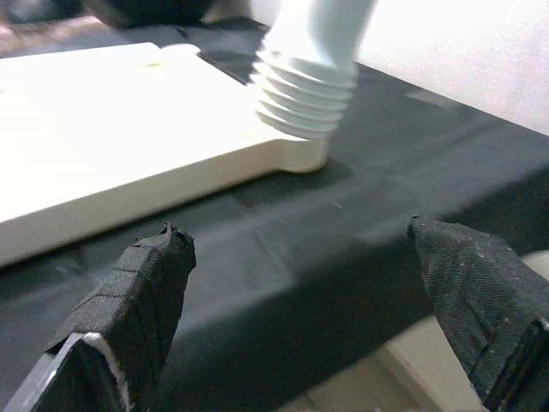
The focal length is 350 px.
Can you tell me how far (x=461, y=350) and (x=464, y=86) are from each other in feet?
1.530

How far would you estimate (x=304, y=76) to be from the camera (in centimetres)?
24.4

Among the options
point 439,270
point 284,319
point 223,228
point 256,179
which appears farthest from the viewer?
point 256,179

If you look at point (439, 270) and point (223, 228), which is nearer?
point (439, 270)

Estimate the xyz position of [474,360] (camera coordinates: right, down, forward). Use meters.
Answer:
(0.041, 0.033, 0.073)

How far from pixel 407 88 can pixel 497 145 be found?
0.562 ft

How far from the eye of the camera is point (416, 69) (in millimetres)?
500

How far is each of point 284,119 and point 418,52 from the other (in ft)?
1.054

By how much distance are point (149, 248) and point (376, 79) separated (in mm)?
513

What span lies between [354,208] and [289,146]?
0.076 m

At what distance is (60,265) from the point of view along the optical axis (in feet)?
0.778

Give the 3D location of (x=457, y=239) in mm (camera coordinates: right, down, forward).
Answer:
(43, 8, 84)

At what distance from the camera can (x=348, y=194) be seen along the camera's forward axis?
299 mm

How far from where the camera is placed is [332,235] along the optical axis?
0.261m

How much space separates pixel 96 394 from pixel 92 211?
8.37 inches

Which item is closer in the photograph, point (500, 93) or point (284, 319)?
point (284, 319)

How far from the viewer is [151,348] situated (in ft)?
0.241

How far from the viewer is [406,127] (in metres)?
0.400

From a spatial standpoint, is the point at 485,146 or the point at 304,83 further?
the point at 485,146

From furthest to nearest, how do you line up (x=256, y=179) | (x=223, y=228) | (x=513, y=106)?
(x=513, y=106) > (x=256, y=179) > (x=223, y=228)

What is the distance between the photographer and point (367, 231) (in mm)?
263

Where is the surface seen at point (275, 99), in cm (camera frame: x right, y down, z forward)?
(-0.3, -8.1, 26.8)

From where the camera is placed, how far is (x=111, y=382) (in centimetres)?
6.2
